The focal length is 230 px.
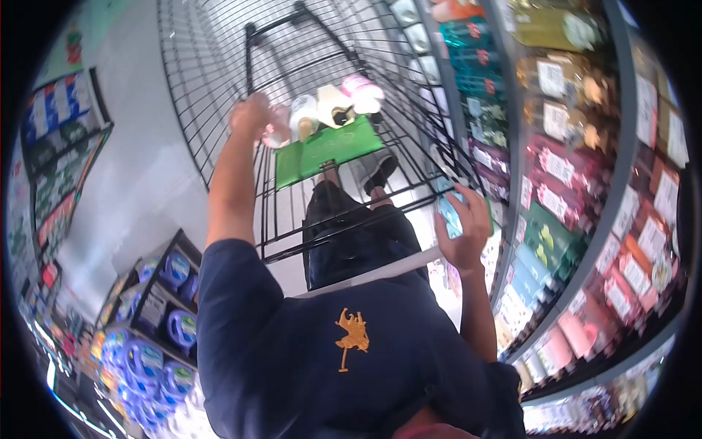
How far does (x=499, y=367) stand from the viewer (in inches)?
9.99

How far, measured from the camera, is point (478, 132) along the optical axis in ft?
2.150

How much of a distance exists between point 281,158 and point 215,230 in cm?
35.7

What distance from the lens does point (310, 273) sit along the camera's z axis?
0.542 meters

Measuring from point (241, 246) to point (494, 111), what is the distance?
0.732 meters

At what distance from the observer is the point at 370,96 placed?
505 millimetres

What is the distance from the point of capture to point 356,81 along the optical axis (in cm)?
56.1

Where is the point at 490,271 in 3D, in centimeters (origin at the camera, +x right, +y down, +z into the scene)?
(73.4, 27.5, 101.0)

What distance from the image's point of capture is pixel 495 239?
0.872 m

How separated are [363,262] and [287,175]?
26.9cm

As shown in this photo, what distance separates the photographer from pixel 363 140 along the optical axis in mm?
500

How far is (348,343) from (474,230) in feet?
0.830

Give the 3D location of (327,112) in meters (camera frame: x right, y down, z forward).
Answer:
(-0.063, -0.266, 0.513)

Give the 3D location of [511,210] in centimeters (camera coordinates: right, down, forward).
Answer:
(51.3, -2.9, 59.4)

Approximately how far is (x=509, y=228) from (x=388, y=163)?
793 millimetres

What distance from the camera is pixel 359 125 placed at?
0.533 m

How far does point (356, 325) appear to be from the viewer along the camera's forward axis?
226mm
